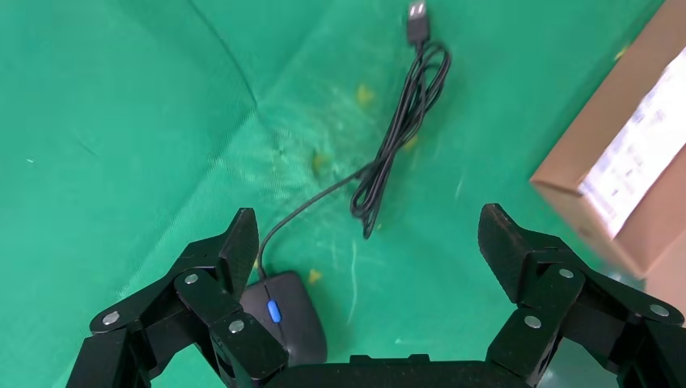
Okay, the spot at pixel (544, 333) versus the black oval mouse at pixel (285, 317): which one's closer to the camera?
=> The spot at pixel (544, 333)
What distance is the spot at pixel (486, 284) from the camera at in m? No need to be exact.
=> 0.38 meters
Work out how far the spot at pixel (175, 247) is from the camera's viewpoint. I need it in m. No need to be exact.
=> 0.25 meters
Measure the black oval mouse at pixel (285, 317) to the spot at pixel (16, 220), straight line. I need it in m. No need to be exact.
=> 0.19 meters
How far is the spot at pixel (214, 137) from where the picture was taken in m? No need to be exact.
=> 0.24 meters
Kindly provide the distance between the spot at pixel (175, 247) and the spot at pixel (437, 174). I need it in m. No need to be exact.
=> 0.22 meters
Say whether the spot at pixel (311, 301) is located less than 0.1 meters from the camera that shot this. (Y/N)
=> N
